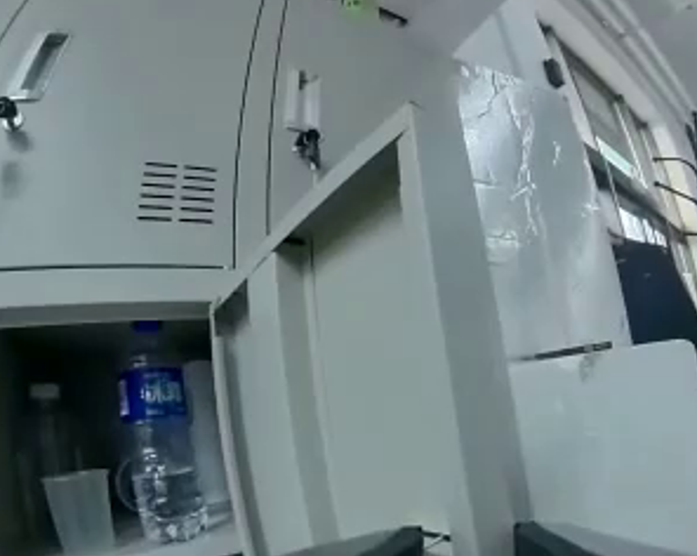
Camera-to-point at (x=488, y=71) range? Use inches. No need to be exact.
Answer: 28 inches
Camera-to-point at (x=578, y=135) range? Use inches. No need to be exact.
Answer: 31 inches
Camera-to-point at (x=608, y=123) range? Use inches. No need to be exact.
Answer: 131 inches
